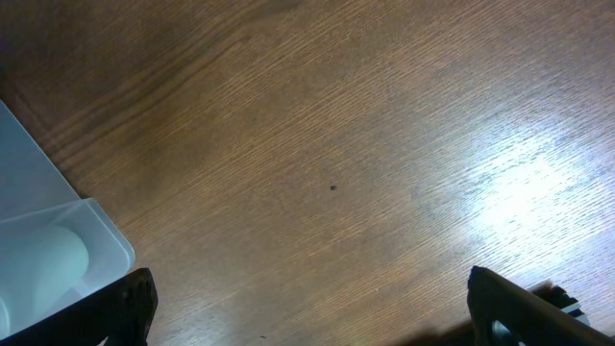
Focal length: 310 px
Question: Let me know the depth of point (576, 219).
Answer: Approximately 10.2 inches

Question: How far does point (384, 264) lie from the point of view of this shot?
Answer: Approximately 10.9 inches

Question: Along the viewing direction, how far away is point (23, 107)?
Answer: Approximately 10.4 inches

